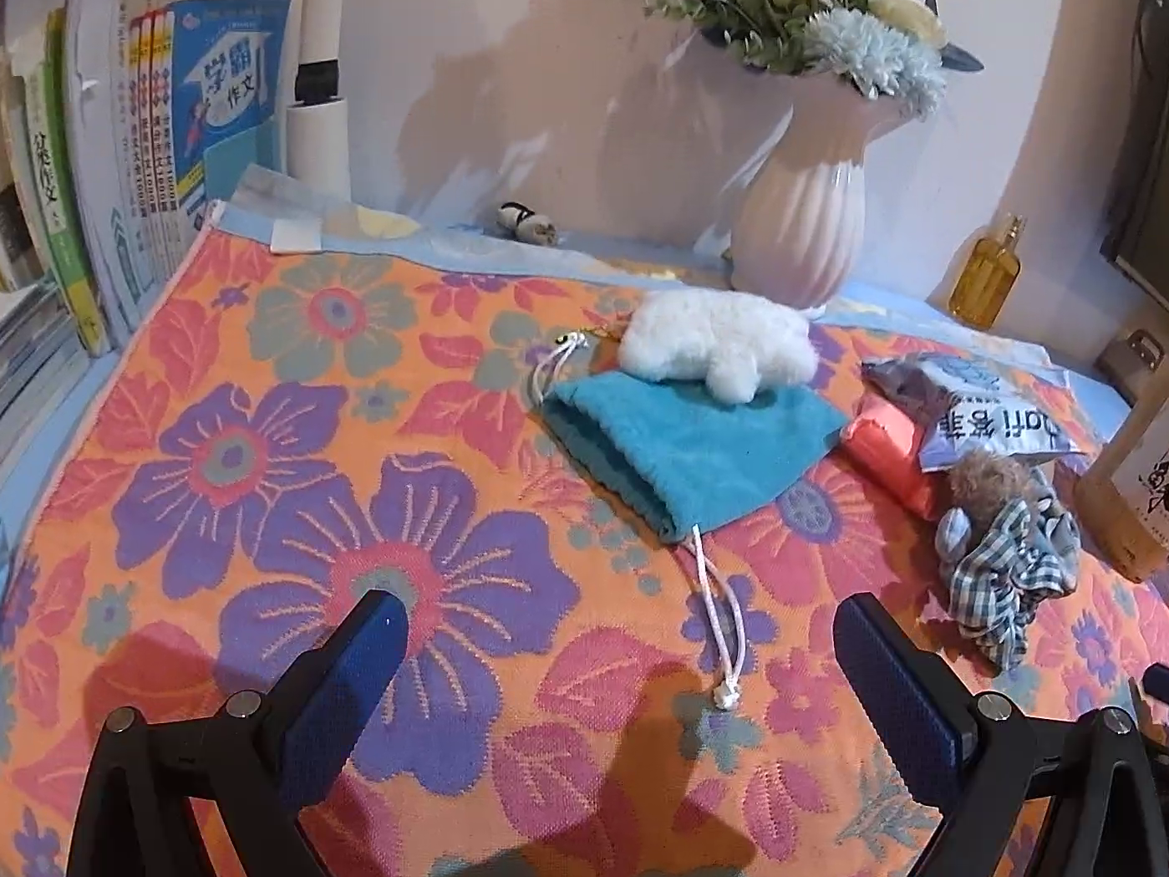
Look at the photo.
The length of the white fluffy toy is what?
approx. 8.8 cm
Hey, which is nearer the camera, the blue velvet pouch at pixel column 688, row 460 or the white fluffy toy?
the blue velvet pouch
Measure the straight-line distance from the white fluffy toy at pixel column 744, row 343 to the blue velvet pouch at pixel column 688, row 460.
approx. 6.6 cm
